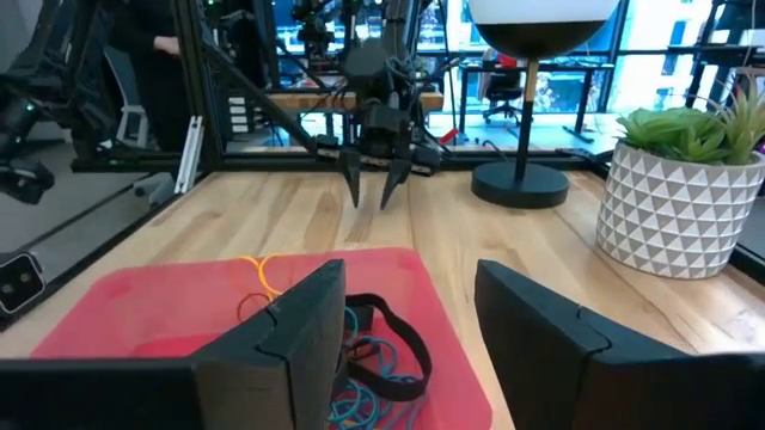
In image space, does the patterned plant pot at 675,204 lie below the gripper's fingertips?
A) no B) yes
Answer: A
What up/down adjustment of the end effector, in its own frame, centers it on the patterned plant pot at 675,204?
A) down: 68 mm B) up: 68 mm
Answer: A
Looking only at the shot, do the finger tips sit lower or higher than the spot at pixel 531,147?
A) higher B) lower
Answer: B
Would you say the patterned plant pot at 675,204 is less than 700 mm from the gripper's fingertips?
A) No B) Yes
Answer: B
